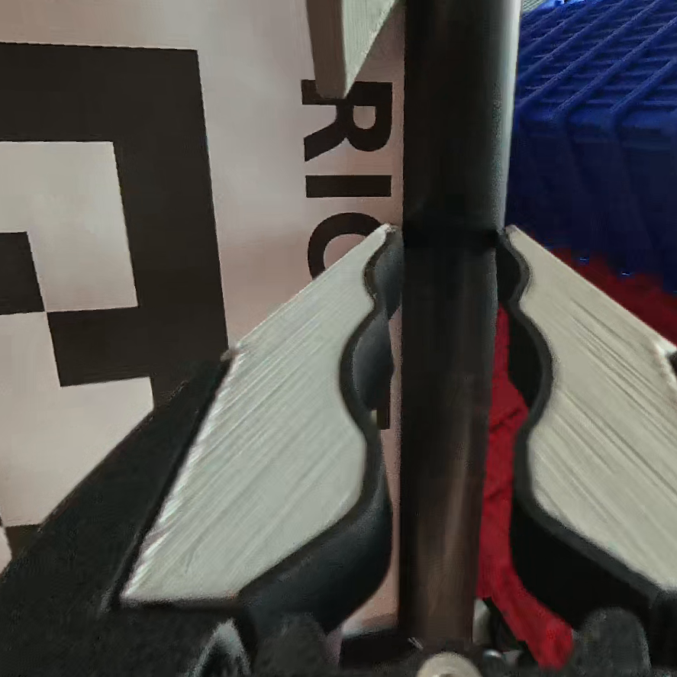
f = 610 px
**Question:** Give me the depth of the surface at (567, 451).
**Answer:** The camera is separated from the surface at (567, 451) by 7.6 cm.

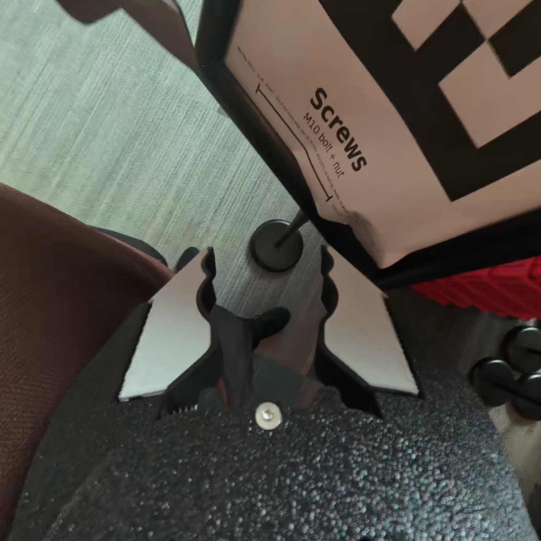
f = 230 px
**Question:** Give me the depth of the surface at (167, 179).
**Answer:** The camera is separated from the surface at (167, 179) by 102.3 cm.

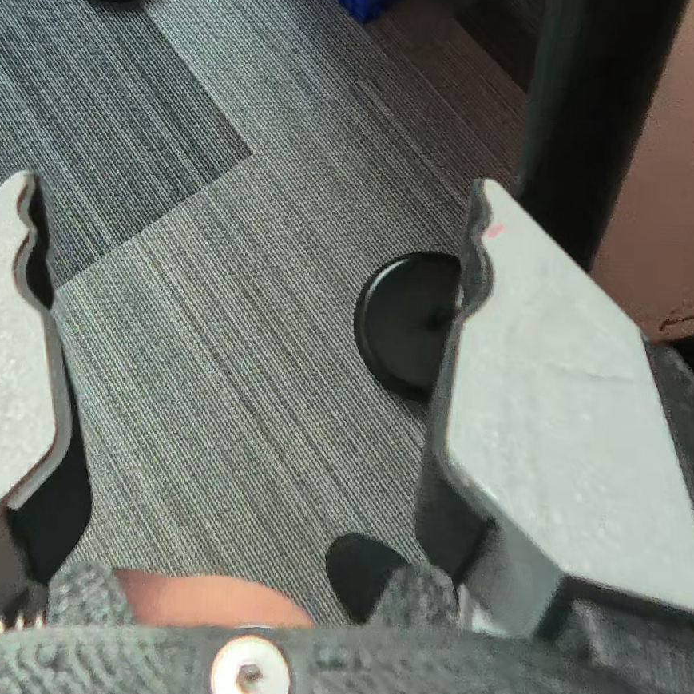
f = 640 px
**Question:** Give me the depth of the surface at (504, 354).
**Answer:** The camera is separated from the surface at (504, 354) by 9.1 cm.

